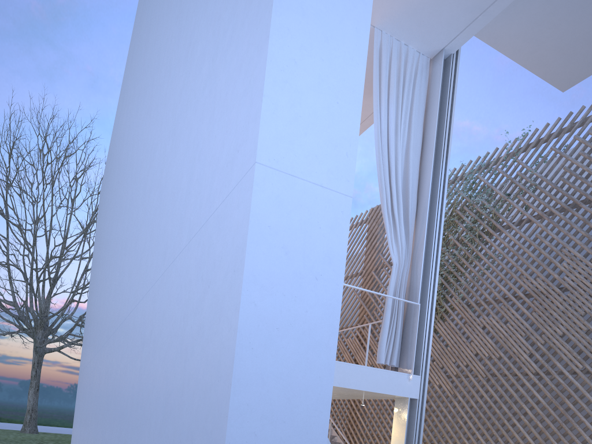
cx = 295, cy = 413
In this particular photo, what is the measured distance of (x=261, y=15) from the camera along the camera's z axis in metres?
0.85

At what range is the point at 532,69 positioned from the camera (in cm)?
376

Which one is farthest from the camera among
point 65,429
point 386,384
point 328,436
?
point 65,429

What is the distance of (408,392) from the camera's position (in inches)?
131

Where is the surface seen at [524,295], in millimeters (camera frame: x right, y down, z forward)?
(2223, -1152, 4637)

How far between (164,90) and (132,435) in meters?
1.39

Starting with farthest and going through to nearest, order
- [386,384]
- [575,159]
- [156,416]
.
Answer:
[575,159], [386,384], [156,416]

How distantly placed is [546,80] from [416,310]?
236 cm

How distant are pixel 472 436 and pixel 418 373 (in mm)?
1922

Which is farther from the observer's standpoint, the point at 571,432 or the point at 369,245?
the point at 369,245

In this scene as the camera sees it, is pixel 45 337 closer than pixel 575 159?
No

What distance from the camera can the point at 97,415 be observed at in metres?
3.21

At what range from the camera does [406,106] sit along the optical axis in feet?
11.2

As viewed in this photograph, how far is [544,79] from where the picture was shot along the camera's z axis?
3.86 m

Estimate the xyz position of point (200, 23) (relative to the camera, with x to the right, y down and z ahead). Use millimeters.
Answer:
(-274, -1116, 1362)

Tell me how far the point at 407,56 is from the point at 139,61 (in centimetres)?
188

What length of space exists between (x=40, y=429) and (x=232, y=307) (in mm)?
15600

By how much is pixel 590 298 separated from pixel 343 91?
13.4 feet

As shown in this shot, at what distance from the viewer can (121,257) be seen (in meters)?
2.89

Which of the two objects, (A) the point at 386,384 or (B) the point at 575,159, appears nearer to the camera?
(A) the point at 386,384

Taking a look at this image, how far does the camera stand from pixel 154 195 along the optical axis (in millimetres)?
1857

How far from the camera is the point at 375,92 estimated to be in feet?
10.7

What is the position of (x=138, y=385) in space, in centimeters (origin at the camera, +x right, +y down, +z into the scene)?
(-56, -10, 170)
